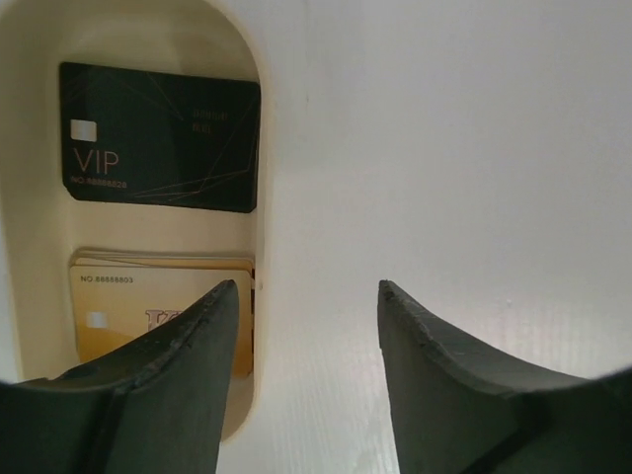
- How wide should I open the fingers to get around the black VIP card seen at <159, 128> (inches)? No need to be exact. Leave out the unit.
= 2
